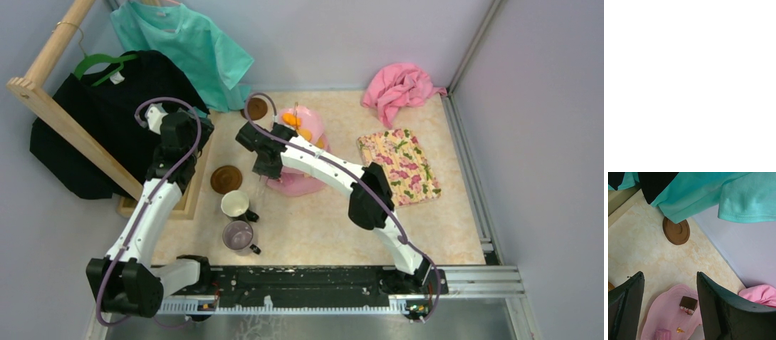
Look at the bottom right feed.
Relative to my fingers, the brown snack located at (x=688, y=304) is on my right.
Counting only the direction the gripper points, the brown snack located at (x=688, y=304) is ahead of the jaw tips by 93 millimeters.
